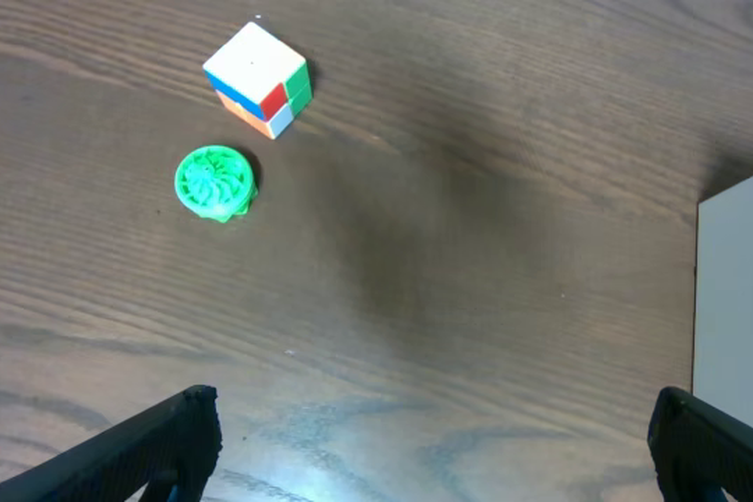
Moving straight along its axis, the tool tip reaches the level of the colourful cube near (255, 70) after 26 centimeters.
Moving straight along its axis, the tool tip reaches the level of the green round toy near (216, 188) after 23 centimeters.
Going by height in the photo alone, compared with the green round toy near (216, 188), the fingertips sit lower.
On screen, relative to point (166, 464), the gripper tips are higher.
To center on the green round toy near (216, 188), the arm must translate left.
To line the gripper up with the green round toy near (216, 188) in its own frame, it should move 15 centimeters left and 3 centimeters down.
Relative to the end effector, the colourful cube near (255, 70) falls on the left.
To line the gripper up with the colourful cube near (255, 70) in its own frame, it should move 12 centimeters left and 5 centimeters up.
